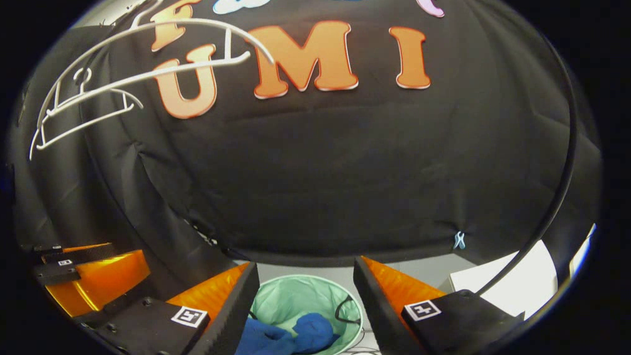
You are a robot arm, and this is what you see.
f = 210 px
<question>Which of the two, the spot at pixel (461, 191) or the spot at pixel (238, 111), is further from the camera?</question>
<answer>the spot at pixel (461, 191)</answer>
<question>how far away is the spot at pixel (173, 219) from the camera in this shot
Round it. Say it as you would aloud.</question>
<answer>eighty-three centimetres</answer>
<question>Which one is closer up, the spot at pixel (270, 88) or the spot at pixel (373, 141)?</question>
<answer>the spot at pixel (270, 88)</answer>
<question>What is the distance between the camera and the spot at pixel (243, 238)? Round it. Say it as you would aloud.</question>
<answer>one hundred two centimetres</answer>
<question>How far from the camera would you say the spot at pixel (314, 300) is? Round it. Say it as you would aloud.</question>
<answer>fifty-eight centimetres</answer>
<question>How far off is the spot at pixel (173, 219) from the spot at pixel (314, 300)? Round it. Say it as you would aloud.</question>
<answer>eighty centimetres</answer>
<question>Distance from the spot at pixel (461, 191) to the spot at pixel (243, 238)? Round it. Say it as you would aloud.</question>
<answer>one hundred twenty-two centimetres</answer>
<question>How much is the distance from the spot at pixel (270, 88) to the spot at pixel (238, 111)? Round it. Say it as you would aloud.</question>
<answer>fifteen centimetres</answer>
